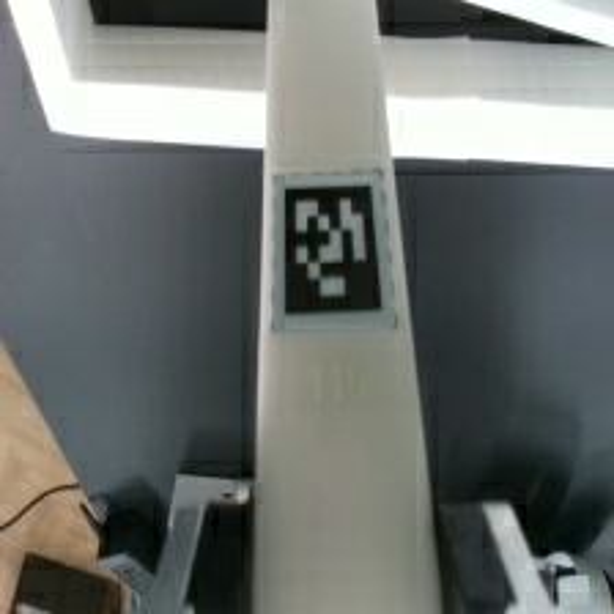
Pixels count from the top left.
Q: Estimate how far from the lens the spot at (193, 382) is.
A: Somewhere near 39.8 cm.
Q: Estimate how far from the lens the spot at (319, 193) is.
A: Somewhere near 9.3 cm.
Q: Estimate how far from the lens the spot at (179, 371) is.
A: Somewhere near 39.2 cm.
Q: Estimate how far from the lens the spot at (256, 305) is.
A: Somewhere near 34.3 cm.
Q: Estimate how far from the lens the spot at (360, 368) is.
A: Somewhere near 8.1 cm.
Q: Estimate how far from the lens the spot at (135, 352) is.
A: Somewhere near 38.3 cm.
